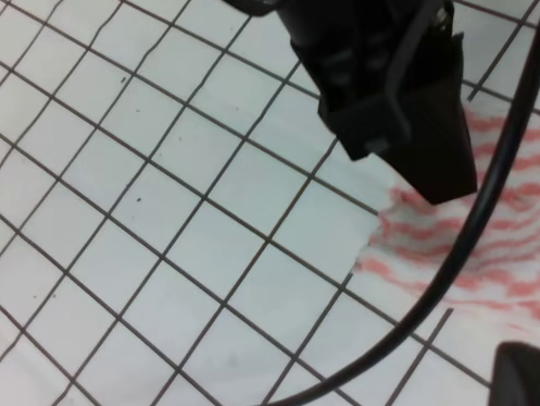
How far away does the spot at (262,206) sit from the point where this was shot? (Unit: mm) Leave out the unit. 343
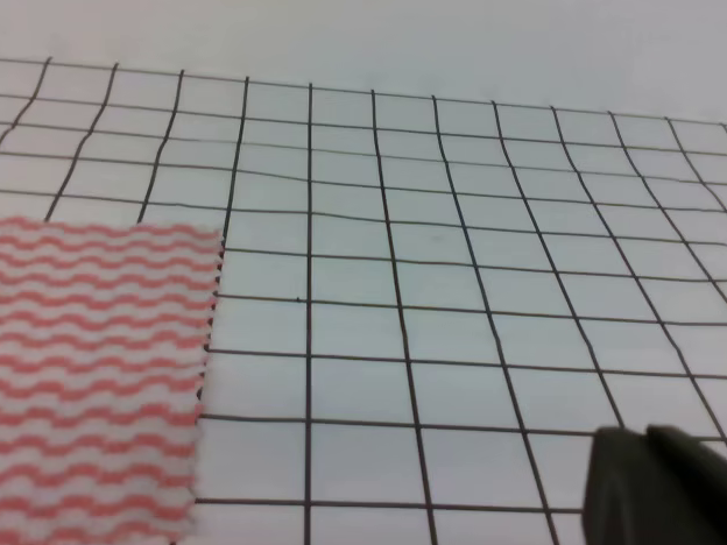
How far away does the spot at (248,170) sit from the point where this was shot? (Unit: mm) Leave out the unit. 461
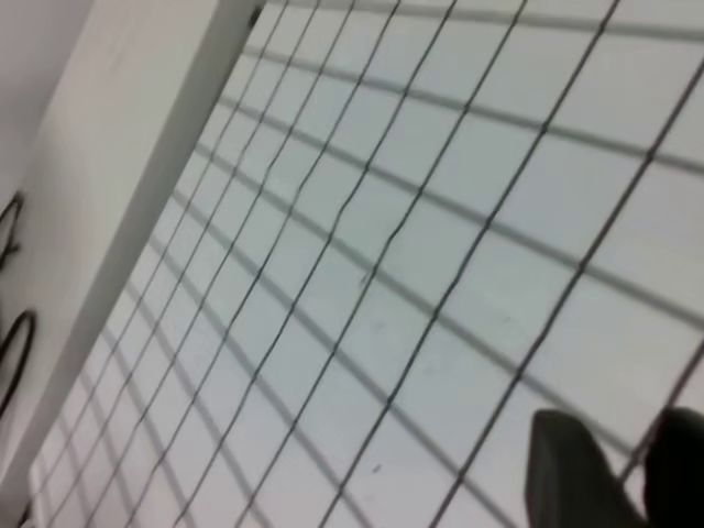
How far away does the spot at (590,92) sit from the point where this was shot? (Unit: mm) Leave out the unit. 225
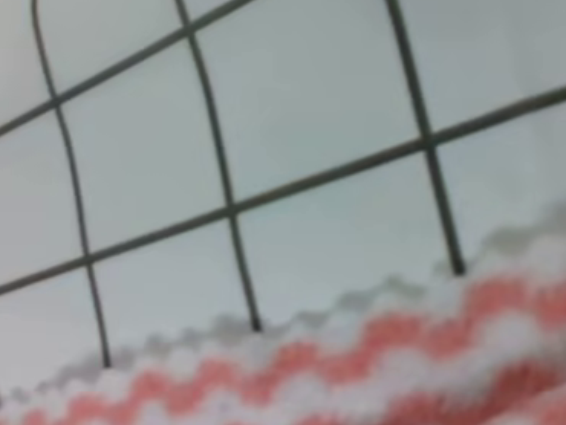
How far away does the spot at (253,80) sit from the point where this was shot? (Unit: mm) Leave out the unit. 191
